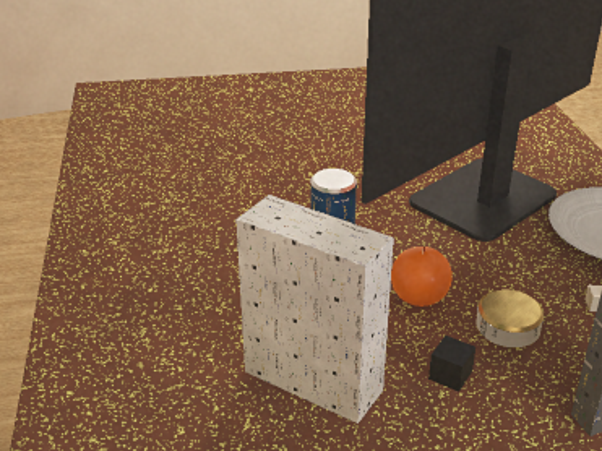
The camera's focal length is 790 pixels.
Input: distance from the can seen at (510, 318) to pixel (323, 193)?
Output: About 30.7 centimetres apart.
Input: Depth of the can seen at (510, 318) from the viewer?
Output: I'd estimate 100.4 centimetres.
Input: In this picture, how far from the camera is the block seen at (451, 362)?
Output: 93.2 centimetres or so.
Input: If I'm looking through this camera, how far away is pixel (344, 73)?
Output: Maybe 175.8 centimetres.
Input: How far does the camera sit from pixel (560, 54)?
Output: Its depth is about 128.7 centimetres.
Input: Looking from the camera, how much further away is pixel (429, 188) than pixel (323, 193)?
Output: Something like 21.2 centimetres.
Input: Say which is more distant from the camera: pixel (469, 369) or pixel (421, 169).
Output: My answer is pixel (421, 169).
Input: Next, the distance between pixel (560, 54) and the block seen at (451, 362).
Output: Straight line: 62.6 centimetres.
